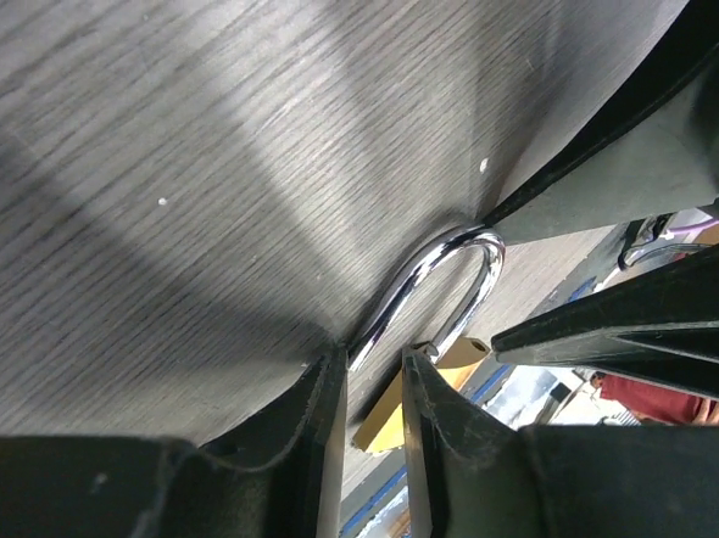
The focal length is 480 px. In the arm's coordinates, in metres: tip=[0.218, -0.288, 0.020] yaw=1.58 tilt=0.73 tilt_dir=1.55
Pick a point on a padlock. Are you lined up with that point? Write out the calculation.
Padlock: pixel (449, 358)
Spot straight below the gripper: (362, 342)
Error right in the image ≈ 0.044 m
Error up in the image ≈ -0.052 m
Image right, in the arm's axes = (cos(yaw), sin(yaw)) = (cos(1.58), sin(1.58)) = (-0.009, 1.000)
Image up, in the arm's axes = (-sin(yaw), cos(yaw)) = (-1.000, -0.009)
Move = error right · image right + error up · image up = 0.044 · (-0.009, 1.000) + (-0.052) · (-1.000, -0.009) = (0.052, 0.044) m
Goal = tip + move = (0.218, -0.288) + (0.052, 0.044) = (0.270, -0.244) m
Distance to move = √(0.052² + 0.044²) = 0.068 m
Lined up (within 0.02 m)? 0.068 ≥ 0.02, so no
